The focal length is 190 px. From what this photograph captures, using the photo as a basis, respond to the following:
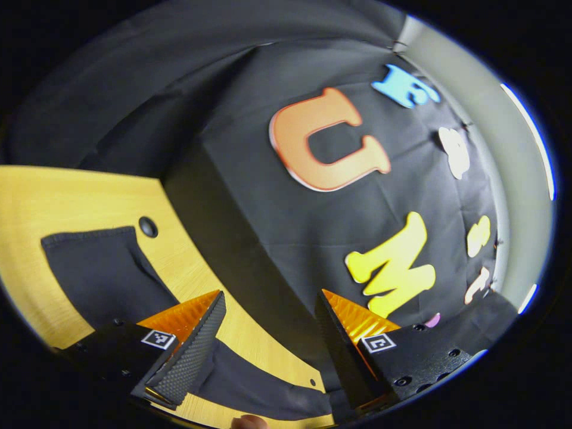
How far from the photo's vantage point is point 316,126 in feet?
1.389

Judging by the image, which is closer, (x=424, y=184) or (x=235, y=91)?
(x=235, y=91)

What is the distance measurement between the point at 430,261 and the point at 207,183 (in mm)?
720

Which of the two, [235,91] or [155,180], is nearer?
[235,91]

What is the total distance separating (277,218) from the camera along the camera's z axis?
43.3 centimetres

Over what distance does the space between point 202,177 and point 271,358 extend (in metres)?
0.596

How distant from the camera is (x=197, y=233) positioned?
441 millimetres

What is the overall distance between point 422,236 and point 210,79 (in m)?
0.801

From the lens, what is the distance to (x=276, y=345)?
0.480m

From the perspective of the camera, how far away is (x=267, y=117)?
0.406 m

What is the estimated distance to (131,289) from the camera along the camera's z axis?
0.603 ft

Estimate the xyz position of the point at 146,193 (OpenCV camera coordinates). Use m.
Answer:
(-0.334, -0.058, 0.368)

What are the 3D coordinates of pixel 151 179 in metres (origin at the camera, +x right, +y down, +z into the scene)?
(-0.381, -0.118, 0.437)

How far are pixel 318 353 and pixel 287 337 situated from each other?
6.48 inches

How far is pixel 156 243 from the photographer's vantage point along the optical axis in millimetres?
315

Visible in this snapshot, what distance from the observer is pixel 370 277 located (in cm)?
46.8
